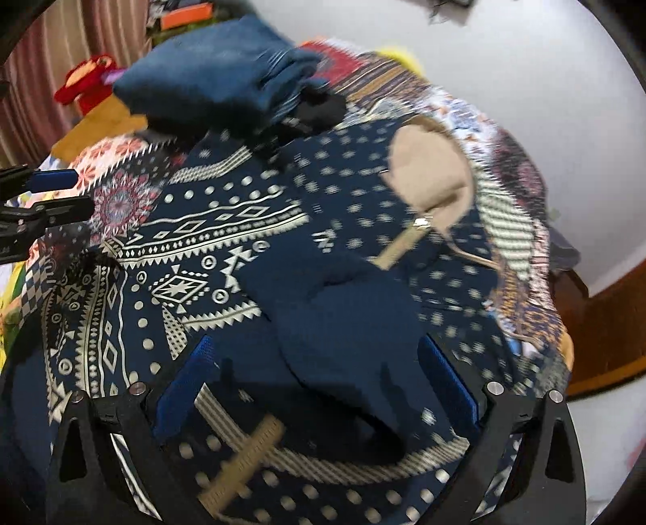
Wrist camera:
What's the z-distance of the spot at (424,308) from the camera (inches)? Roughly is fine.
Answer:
It's 9in away.
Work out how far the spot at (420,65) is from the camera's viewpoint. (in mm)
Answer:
Roughly 867mm from the viewpoint.
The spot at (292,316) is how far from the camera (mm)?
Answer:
It's roughly 177mm from the lens.
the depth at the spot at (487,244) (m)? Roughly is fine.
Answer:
I'd estimate 0.25m.
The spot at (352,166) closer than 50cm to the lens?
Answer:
yes
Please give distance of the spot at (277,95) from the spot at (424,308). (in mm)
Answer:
roughly 257mm
